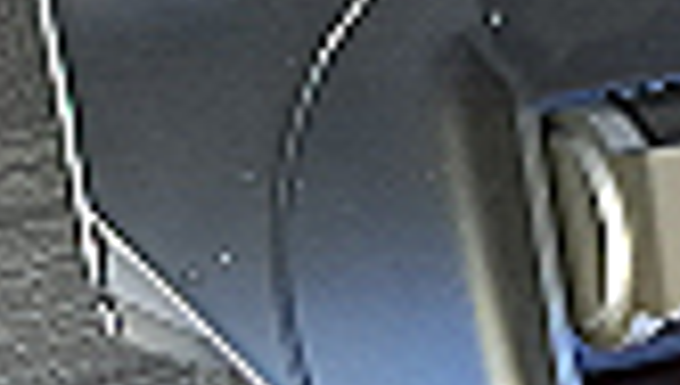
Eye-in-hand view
Can you tell how far the dark grey plate @ <348, 290> is from the camera? Give it in inches.
=> 15 inches
How far is the spot at <36, 249> from where the picture was taken? Give it in inches.
=> 26 inches
What's the camera depth reading for the spot at <413, 143>? Give it in inches.
=> 16 inches
Distance between the dark grey plate @ <348, 290> and the spot at <356, 61> please
Give it in inches.
=> 5 inches
What's the camera depth reading for the spot at <356, 61>? Give it in inches.
=> 16 inches
How far off is the spot at <53, 4> from whoever took this picture? Give it in inches.
=> 16 inches
What distance is there between the spot at <36, 249> and the spot at <479, 184>? Give it in inches.
=> 17 inches
